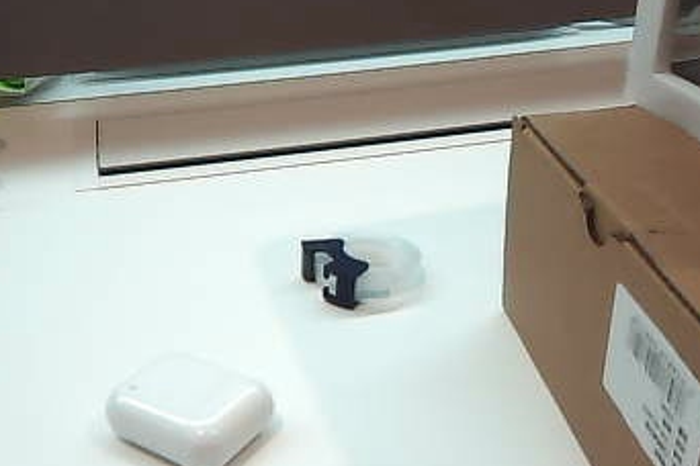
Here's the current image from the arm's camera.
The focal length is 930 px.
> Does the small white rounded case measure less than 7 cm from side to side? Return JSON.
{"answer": true}
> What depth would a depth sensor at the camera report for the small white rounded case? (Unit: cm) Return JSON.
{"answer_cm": 31.6}
